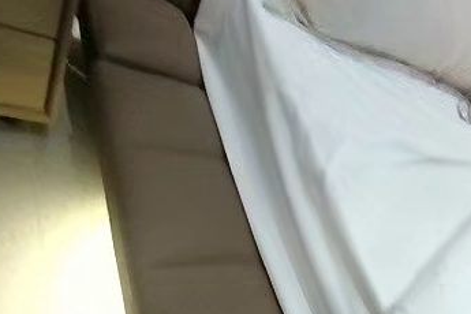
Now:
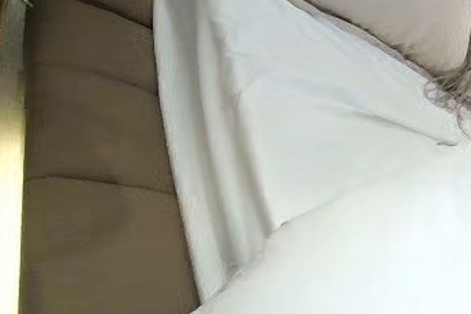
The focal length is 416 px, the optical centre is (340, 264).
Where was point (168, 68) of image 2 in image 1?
[230, 132]
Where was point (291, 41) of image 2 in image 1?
[348, 96]
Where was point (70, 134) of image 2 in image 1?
[162, 220]
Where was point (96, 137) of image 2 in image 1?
[183, 218]
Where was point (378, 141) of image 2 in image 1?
[440, 187]
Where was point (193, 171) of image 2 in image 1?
[274, 239]
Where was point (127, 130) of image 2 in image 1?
[207, 205]
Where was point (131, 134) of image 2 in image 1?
[212, 209]
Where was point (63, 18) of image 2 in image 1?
[126, 93]
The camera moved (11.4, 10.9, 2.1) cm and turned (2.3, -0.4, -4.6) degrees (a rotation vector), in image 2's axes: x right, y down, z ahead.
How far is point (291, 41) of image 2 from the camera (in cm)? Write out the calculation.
Same point in image 1: (348, 96)
Lens distortion: small
Corrected for the turn = (348, 96) rotated by (-2.3, 0.4, 4.6) degrees = (363, 116)
Disparity in y = 116 - 41 = 75 px
Pixels from centre = 116 - 264 = -148 px
Depth = (focal length · move down - pixels from centre · move ahead) / disparity = (416 · 10.9 - (-148) · 2.1) / 75 = (4534.4 - (-310.8)) / 75 = 4845.2 / 75 = 64.6 cm
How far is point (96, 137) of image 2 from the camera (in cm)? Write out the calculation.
Same point in image 1: (183, 218)
Lens distortion: small
Corrected for the turn = (183, 218) rotated by (-2.3, 0.4, 4.6) degrees = (190, 223)
Disparity in x = 190 - 96 = 94 px
Pixels from centre = 190 - 340 = -150 px
Depth = (focal length · move right - pixels from centre · move ahead) / disparity = (416 · 11.4 - (-150) · 2.1) / 94 = (4742.4 - (-315)) / 94 = 5057.4 / 94 = 53.8 cm
